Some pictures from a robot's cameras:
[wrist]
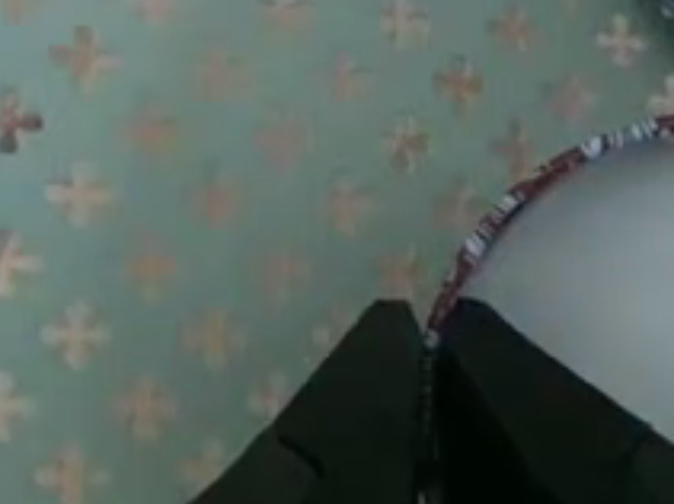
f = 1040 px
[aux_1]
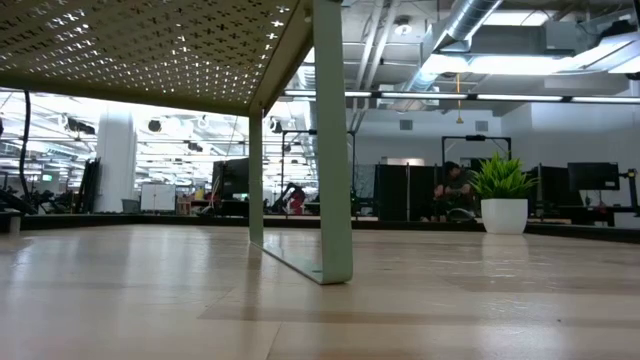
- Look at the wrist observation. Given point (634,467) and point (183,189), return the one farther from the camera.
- Point (183,189)
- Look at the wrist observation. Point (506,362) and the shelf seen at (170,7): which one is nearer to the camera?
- Point (506,362)
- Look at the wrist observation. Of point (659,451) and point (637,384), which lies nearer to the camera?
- Point (659,451)
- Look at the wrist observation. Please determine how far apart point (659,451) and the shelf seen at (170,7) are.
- 85 millimeters
